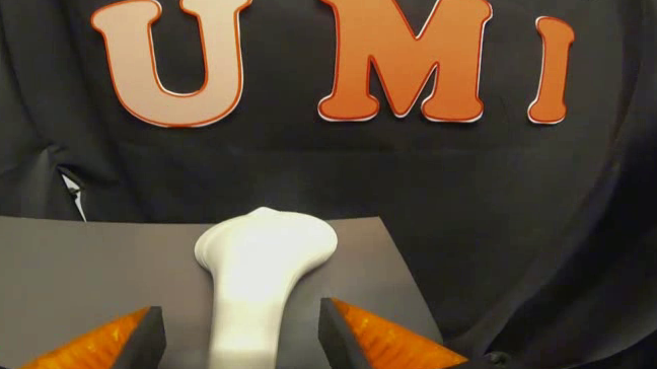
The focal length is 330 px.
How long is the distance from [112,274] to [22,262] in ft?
0.39

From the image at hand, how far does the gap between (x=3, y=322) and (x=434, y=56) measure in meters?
0.83

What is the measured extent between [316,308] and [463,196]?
65.7 cm

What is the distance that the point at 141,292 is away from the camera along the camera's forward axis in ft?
0.76

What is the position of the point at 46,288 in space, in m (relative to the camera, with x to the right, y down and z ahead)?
(-0.244, 0.114, 0.204)

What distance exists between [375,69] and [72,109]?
748 mm

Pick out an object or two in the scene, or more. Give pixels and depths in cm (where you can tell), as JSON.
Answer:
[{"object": "white garment steamer", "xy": [262, 255]}, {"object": "cloth", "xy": [72, 192], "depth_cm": 80.3}]

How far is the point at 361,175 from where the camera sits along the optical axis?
0.76 metres

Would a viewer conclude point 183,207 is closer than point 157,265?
No

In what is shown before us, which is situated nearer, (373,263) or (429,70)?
(373,263)

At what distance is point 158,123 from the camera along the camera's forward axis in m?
0.67

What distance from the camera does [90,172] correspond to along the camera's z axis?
0.75 metres

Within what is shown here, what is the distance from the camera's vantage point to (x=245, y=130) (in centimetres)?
69.2

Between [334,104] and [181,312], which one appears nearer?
[181,312]

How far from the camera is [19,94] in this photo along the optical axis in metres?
0.56

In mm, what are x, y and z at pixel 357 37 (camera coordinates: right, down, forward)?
(75, -337, 614)

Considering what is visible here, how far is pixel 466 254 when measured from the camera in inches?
34.65

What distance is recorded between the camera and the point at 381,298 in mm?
258
